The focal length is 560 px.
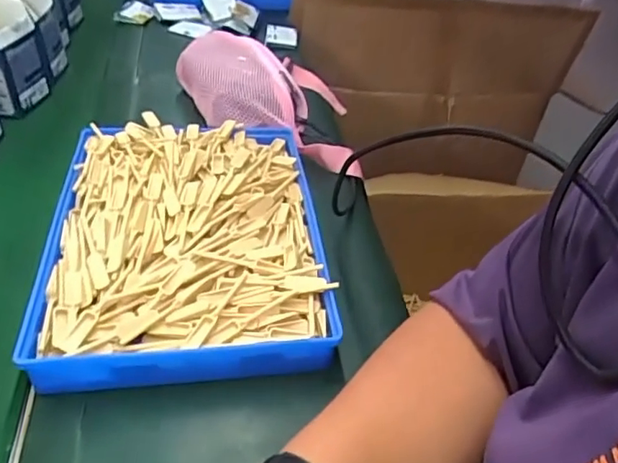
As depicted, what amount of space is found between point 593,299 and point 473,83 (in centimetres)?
94.3

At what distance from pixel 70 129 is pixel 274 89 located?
32.6 centimetres

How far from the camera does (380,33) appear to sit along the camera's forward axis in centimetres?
103.7

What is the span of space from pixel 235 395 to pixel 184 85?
497 mm

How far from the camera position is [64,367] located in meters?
0.40

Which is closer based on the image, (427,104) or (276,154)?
(276,154)

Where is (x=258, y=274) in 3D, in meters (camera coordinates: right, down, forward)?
(-0.043, 0.037, 0.481)

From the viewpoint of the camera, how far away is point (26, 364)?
38.9 cm

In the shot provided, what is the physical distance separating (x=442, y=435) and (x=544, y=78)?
99.7 cm

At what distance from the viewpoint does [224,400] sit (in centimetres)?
42.7

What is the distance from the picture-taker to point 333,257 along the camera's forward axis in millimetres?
554

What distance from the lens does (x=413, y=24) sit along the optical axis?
3.385ft

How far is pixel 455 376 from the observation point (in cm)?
35.3

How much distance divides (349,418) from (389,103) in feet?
2.85

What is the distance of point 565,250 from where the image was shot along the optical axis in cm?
29.5

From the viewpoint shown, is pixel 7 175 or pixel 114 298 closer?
pixel 114 298

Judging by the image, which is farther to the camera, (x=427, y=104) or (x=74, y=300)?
(x=427, y=104)

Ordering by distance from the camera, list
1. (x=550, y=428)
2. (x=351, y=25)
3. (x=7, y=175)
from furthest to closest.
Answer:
(x=351, y=25) > (x=7, y=175) > (x=550, y=428)

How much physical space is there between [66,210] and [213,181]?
0.453 feet

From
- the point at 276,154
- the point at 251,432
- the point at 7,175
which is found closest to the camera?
the point at 251,432

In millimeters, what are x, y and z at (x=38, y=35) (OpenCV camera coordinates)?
(-350, -254, 739)

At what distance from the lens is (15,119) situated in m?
0.73

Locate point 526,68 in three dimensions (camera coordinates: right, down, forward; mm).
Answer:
(445, -332, 1123)
